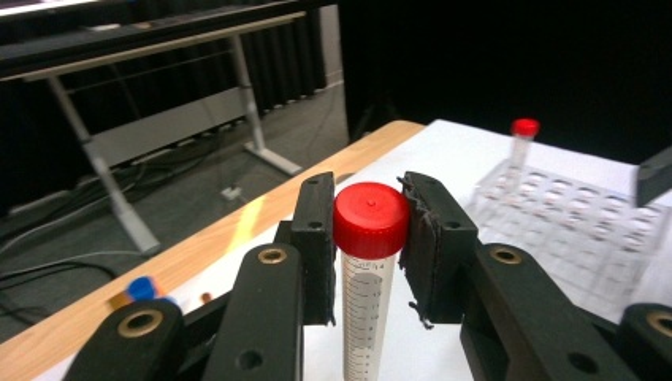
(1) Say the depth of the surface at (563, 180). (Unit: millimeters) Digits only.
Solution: 364
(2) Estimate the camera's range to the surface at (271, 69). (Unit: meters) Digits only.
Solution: 2.341
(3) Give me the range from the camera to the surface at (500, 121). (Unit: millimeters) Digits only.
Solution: 1087
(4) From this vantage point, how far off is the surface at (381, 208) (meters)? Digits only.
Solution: 0.087
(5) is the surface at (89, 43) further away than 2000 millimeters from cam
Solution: no
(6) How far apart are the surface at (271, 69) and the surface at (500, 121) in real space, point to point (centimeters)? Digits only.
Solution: 169.1
